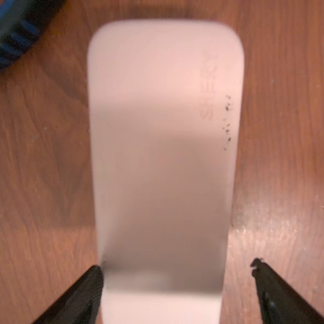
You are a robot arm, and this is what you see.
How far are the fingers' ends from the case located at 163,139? Approx. 0.063 metres.
